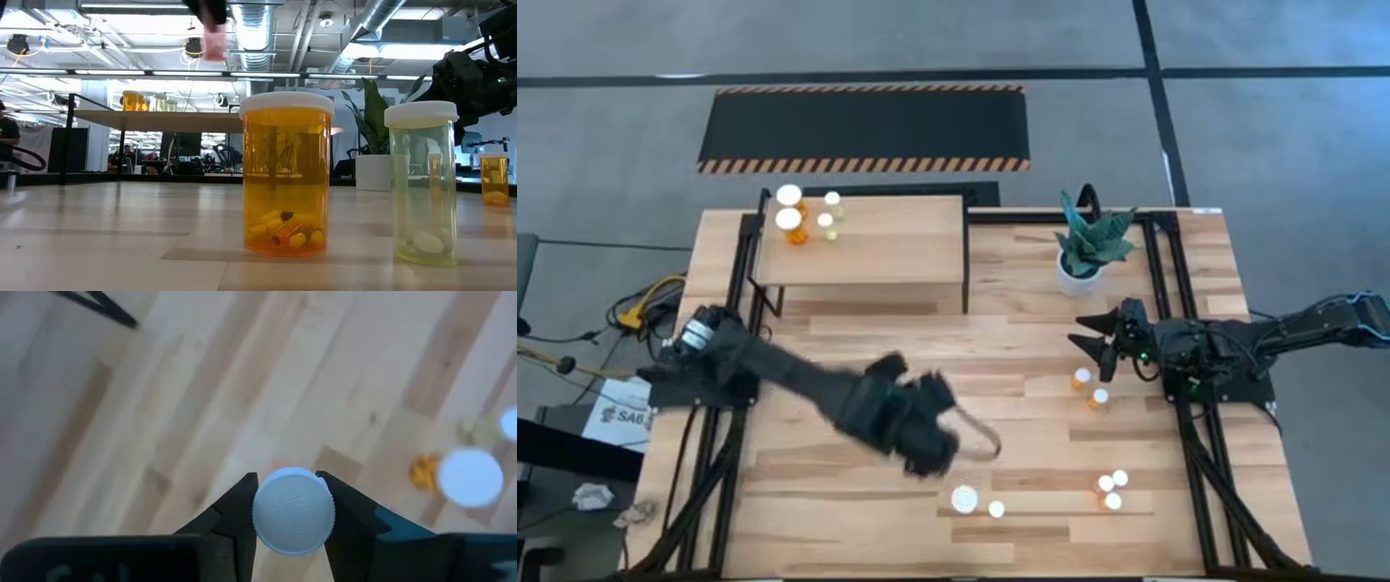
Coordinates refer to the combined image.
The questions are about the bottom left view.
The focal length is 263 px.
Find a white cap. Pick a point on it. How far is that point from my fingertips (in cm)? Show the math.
Where the fingertips would meet: pixel (285, 485), depth ~ 11.0 cm
White cap: pixel (293, 511), depth ~ 7.9 cm
Ahead = object depth - fingertip depth = 7.9 - 11.0 = -3.1 cm
Right of the fingertips ~ -0.1 cm
Down from the fingertips ~ 0.3 cm
Total distance = sqrt(ahead**2 + right**2 + down**2) = sqrt((-3.1)**2 + (-0.1)**2 + 0.3**2) = 3.1 cm
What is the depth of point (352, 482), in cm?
27.7
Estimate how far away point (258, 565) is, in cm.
29.2
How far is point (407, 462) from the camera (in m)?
0.271
